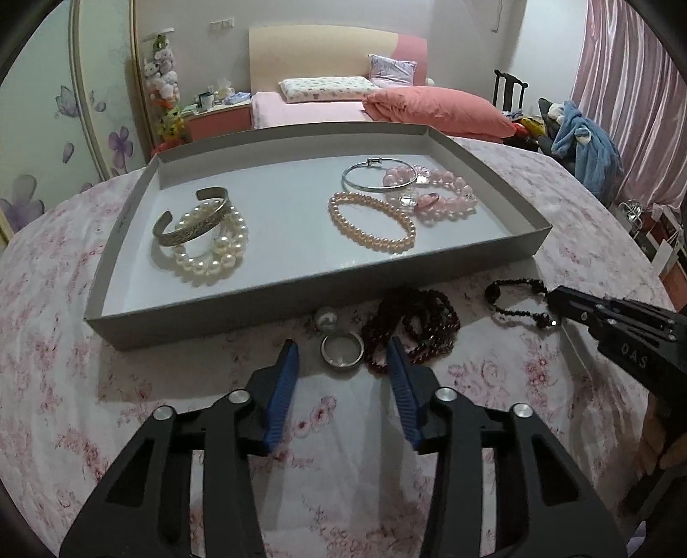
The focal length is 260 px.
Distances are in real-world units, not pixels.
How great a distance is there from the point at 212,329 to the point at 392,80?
7.425ft

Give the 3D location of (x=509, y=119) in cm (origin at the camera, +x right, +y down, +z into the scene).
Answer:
(88.5, -84.7, 101.5)

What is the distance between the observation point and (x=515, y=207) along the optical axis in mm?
201

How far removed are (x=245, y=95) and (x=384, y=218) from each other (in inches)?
75.98

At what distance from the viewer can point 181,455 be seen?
0.055 m

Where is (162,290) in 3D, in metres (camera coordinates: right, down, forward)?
(-0.117, 0.007, 0.143)

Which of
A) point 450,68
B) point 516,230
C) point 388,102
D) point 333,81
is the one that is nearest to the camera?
point 516,230

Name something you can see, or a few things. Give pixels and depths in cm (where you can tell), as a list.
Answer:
- silver bangle [378,176]
- silver ring [342,352]
- peach pearl bracelet [374,223]
- grey tray [301,296]: 12.4 cm
- silver cuff [196,228]: 15.6 cm
- small pearl ball [325,320]: 13.3 cm

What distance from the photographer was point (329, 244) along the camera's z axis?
177 millimetres

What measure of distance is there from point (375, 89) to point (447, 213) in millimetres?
1773

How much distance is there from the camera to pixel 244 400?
73mm

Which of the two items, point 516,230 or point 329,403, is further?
point 516,230

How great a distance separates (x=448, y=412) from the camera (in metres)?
0.068

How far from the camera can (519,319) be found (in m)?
0.149

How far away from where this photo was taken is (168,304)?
10.0 centimetres

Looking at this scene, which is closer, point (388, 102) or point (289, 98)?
point (388, 102)

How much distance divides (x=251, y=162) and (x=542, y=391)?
1.031 feet

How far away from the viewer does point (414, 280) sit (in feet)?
0.484
